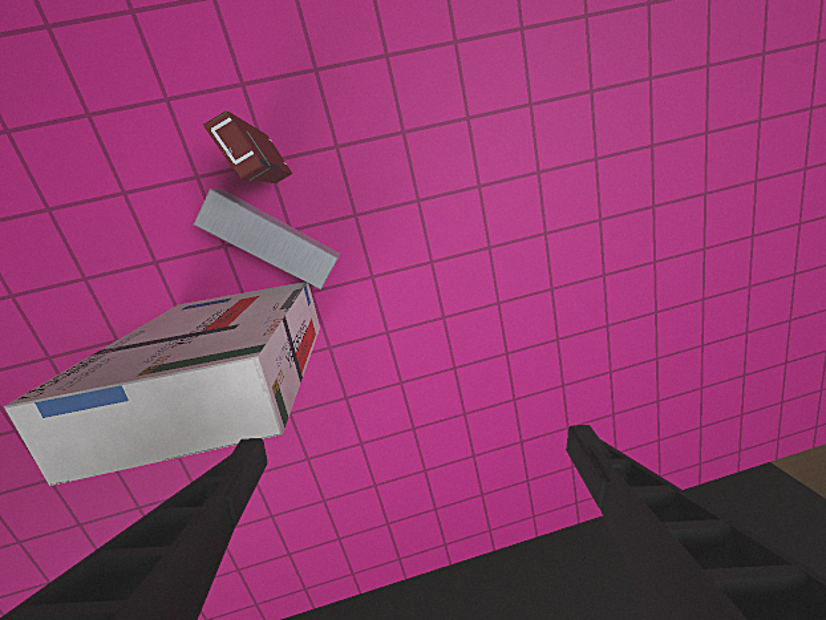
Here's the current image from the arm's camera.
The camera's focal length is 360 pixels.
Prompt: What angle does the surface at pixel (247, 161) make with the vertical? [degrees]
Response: 90

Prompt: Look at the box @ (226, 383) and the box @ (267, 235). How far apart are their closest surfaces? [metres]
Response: 0.005

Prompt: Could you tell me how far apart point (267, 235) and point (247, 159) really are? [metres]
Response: 0.082

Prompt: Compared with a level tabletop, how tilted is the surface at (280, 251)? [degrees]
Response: 0

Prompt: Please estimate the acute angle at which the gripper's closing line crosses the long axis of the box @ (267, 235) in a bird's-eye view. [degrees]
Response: 32

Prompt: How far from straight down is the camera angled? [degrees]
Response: 19

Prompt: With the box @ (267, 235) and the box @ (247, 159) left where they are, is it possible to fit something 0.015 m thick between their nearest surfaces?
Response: yes

